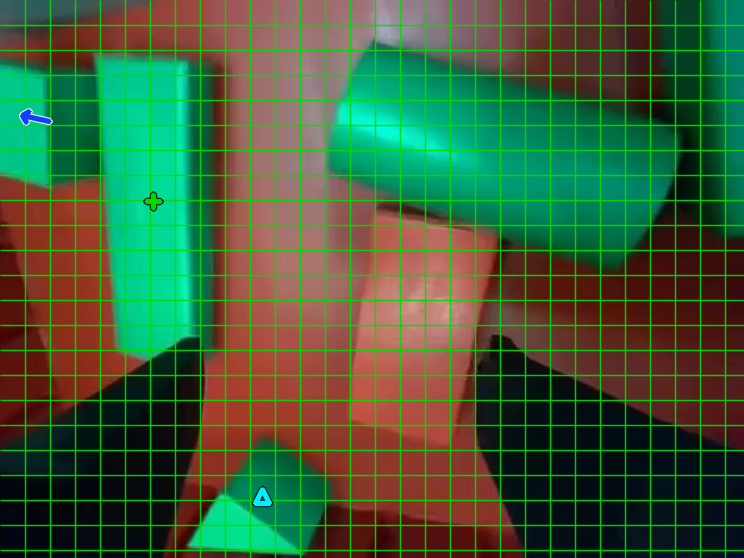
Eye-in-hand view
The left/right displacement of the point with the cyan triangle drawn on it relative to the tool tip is 22 millimetres to the left.
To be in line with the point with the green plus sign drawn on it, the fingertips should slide 51 millimetres to the left.
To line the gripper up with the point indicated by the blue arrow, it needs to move 88 millimetres to the left.
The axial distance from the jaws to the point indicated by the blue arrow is 51 millimetres.
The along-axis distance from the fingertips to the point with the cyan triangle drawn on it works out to 28 millimetres.
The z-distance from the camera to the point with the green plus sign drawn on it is 143 millimetres.
